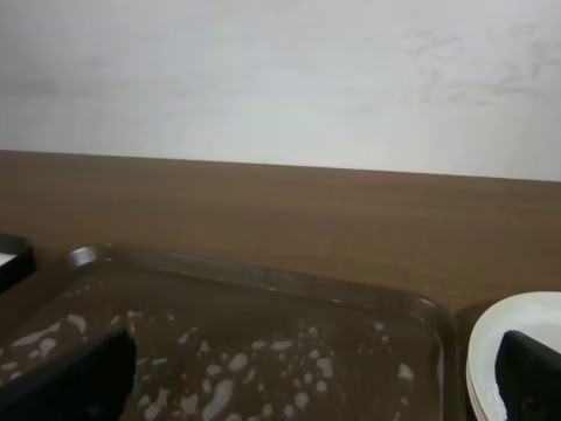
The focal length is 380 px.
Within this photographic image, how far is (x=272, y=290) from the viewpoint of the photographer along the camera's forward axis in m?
0.382

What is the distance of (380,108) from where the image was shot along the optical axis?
0.577m

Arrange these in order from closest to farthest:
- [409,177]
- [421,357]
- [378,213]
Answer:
[421,357] < [378,213] < [409,177]

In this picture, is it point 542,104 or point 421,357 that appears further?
point 542,104

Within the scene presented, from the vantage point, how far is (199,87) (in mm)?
652

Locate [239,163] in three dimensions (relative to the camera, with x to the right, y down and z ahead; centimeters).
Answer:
(-7.4, -8.6, 70.0)

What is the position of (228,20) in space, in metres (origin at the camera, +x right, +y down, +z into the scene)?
(-0.078, -0.290, 0.584)

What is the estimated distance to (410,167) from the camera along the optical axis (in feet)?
1.996

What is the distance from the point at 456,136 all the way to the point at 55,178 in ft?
2.226

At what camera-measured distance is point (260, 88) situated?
621 millimetres

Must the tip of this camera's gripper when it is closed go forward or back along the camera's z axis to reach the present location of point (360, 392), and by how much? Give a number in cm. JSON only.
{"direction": "forward", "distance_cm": 18.1}

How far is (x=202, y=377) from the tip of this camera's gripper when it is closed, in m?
0.236

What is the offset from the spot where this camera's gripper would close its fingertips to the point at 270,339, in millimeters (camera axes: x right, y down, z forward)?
(-16, 76, 233)

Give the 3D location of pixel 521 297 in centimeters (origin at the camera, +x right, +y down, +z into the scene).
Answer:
(20.1, 7.3, 29.8)

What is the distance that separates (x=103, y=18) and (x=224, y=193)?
1.176ft

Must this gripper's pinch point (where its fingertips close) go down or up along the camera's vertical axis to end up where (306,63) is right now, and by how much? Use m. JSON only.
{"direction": "up", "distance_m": 0.260}

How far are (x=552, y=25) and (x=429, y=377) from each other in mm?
474

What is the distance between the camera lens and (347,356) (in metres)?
0.305

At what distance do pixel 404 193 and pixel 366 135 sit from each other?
12.1 cm

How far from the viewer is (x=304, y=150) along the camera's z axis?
25.61 inches

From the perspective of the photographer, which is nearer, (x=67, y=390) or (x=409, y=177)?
(x=67, y=390)

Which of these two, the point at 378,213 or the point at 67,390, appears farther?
the point at 378,213

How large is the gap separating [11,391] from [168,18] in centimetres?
65.2

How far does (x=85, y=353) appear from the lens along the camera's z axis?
3.16 inches

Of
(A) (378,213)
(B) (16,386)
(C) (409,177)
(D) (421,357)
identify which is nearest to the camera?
(B) (16,386)

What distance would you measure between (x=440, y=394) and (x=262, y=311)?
0.166 m

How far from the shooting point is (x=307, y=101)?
607 mm
